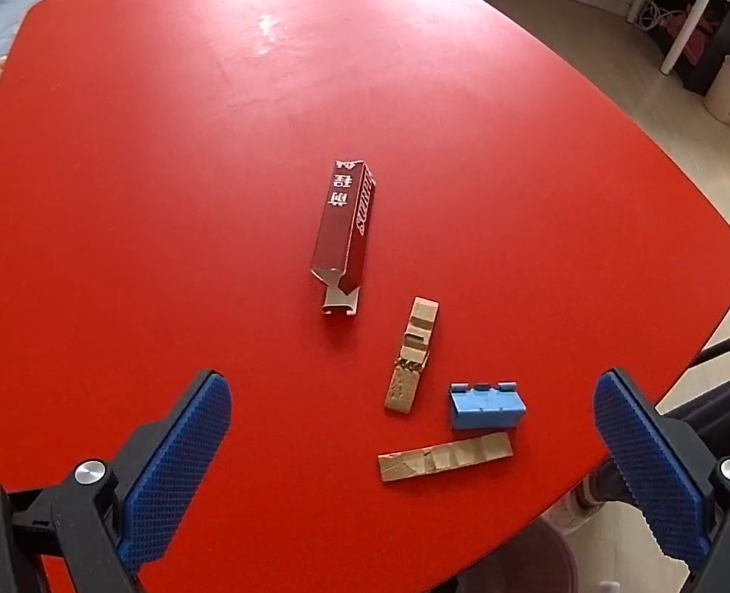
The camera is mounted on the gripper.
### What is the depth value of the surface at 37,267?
21.7 centimeters

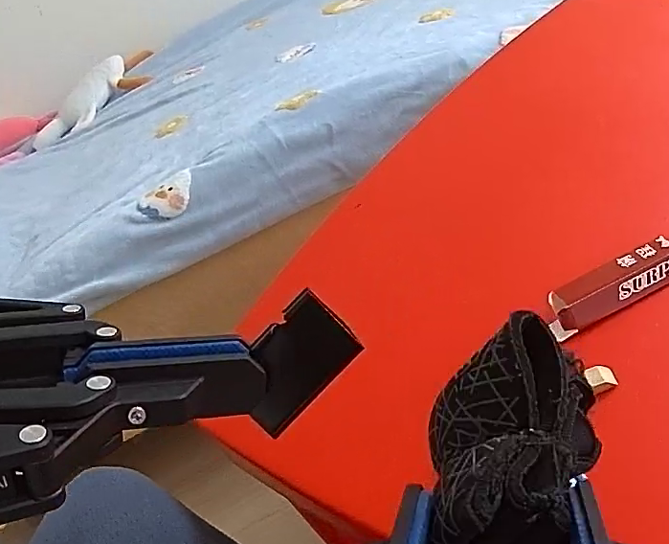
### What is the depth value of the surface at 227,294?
79.8 centimeters

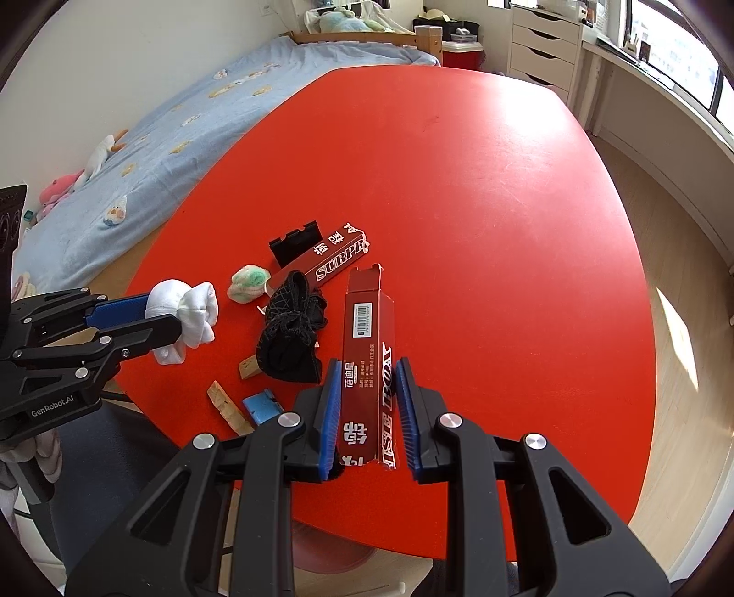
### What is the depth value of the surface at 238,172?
30.6 centimeters

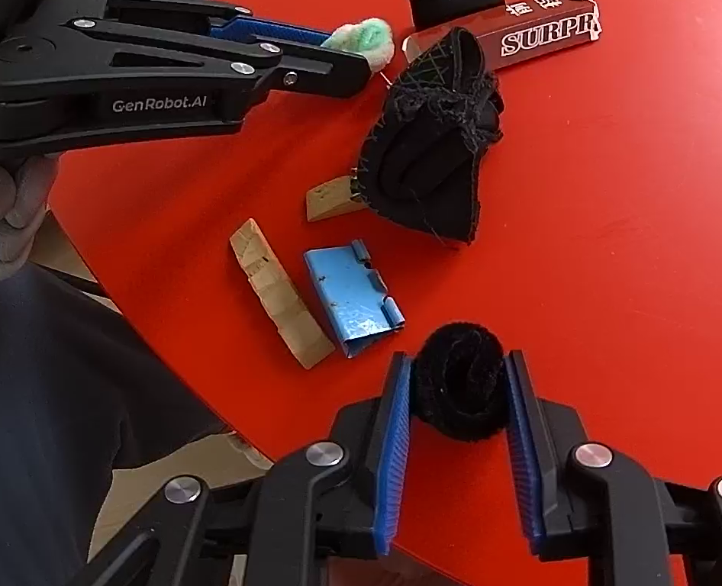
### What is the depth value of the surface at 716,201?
12.0 centimeters

